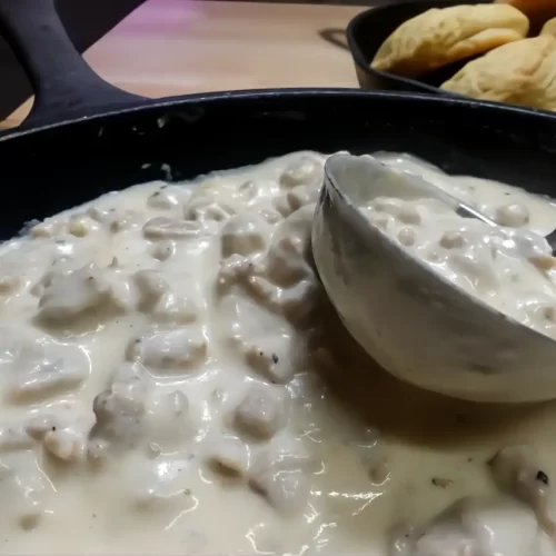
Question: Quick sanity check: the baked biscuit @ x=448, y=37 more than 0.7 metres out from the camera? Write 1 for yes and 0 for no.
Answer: 0

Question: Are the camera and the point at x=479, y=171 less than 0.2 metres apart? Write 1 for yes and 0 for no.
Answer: 0

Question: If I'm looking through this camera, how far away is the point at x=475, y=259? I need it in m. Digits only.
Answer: 0.376

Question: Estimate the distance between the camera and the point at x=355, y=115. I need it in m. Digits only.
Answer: 0.457

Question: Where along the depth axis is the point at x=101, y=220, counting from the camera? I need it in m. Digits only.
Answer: 0.433

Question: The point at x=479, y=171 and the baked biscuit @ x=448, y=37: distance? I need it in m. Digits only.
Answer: 0.090

